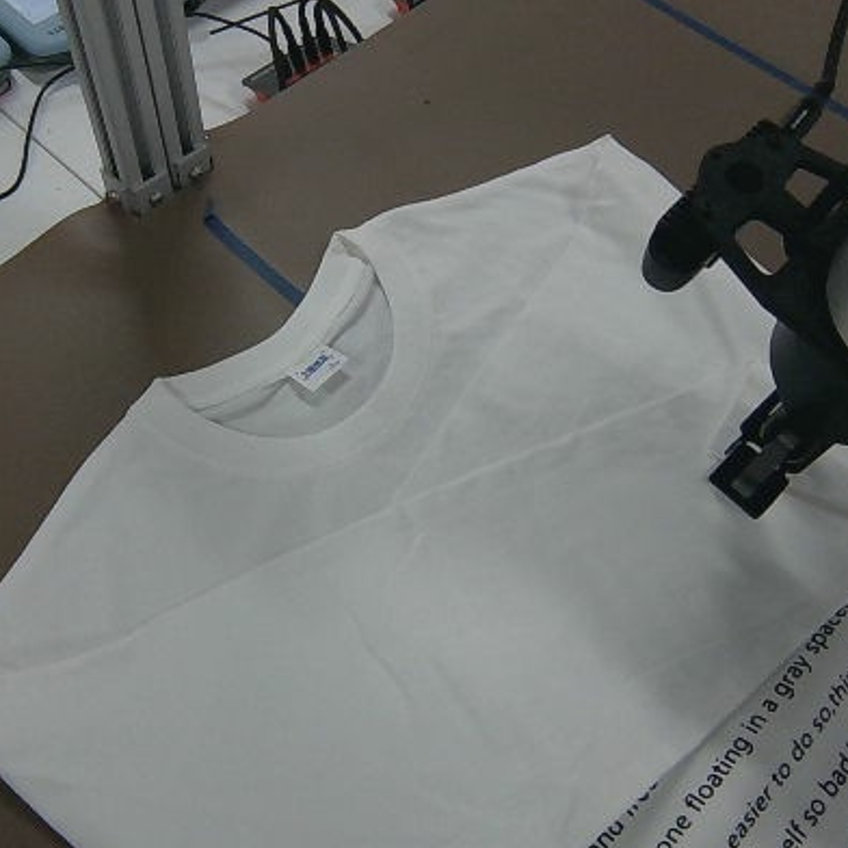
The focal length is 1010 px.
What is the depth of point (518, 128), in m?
0.707
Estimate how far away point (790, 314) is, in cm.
38.1
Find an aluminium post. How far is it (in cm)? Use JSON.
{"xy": [124, 37], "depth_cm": 55.4}
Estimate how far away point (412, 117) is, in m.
0.709
